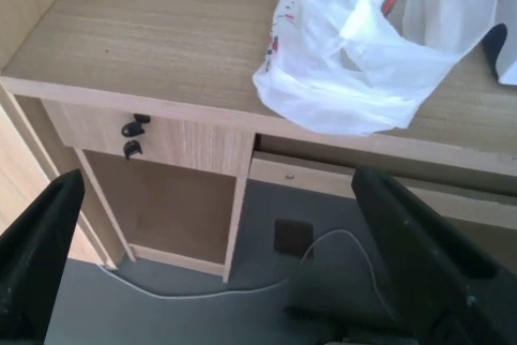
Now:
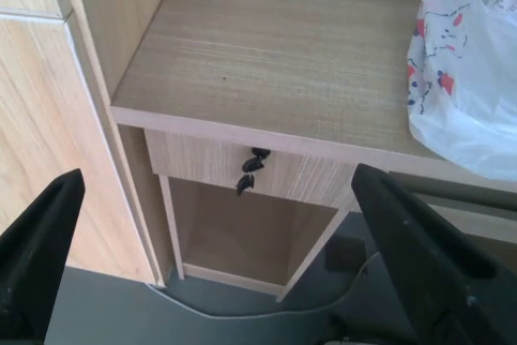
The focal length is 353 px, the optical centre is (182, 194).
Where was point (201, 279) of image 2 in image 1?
[151, 260]
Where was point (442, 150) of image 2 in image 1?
[278, 107]
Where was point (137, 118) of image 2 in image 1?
[26, 87]
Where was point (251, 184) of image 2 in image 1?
[137, 151]
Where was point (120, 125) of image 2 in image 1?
[18, 96]
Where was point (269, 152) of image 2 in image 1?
[149, 118]
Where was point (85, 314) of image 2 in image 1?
hidden
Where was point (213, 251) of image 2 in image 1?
[159, 232]
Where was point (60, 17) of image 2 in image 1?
out of view
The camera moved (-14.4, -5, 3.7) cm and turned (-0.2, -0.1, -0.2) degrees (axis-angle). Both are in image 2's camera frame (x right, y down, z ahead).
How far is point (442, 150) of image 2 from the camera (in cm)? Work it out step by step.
Match in image 1: (278, 107)
Lens distortion: small
Without the rotation = (278, 107) rotated by (0.2, 0.1, 0.2) degrees = (279, 106)
Disparity in x = 279 - 442 = -163 px
Pixels from centre = 279 - 182 = 97 px
Depth = (focal length * move right - pixels from centre * move ahead) / disparity = (353 * (-14.4) - 97 * 3.7) / (-163) = (-5083.2 - 358.9) / (-163) = -5442.1 / (-163) = 33.4 cm
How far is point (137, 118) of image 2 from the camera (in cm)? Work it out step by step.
Match in image 1: (26, 87)
Lens distortion: small
Without the rotation = (26, 87) rotated by (0.2, 0.1, 0.2) degrees = (27, 85)
Disparity in x = 27 - 137 = -110 px
Pixels from centre = 27 - 182 = -155 px
Depth = (focal length * move right - pixels from centre * move ahead) / disparity = (353 * (-14.4) - (-155) * 3.7) / (-110) = (-5083.2 - (-573.5)) / (-110) = -4509.7 / (-110) = 41.0 cm
